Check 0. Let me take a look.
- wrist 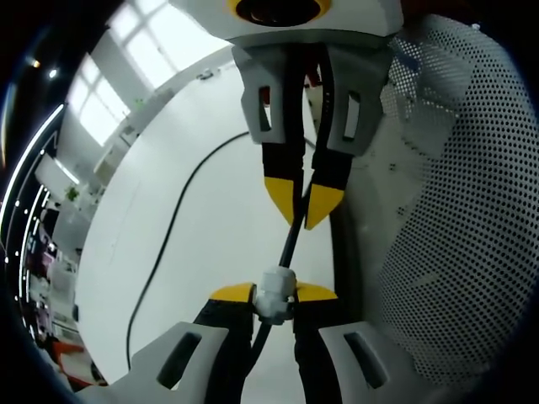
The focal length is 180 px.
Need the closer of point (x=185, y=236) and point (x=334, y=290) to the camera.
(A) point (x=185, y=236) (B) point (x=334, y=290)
B
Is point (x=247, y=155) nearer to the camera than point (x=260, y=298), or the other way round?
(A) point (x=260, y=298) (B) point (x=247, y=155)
A
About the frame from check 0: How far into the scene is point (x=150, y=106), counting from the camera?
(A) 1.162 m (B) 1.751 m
A
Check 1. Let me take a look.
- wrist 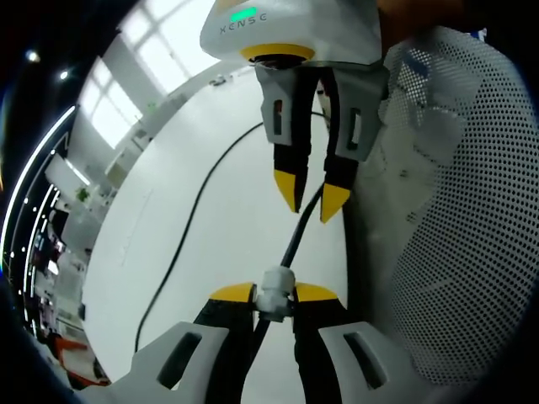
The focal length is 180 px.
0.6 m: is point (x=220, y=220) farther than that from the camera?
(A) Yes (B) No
B
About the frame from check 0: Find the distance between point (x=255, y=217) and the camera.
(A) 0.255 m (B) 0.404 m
A
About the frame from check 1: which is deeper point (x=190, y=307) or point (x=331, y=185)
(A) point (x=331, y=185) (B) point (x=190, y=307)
B
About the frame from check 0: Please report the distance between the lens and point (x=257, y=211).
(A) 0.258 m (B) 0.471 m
A
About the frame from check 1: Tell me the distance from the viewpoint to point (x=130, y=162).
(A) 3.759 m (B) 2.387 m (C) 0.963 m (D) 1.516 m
B
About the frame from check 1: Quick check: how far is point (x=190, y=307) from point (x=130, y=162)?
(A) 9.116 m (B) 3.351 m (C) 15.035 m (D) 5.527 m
B
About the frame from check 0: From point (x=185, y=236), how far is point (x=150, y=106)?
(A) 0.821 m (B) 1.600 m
B
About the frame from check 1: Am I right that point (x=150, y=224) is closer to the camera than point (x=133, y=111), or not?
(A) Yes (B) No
A
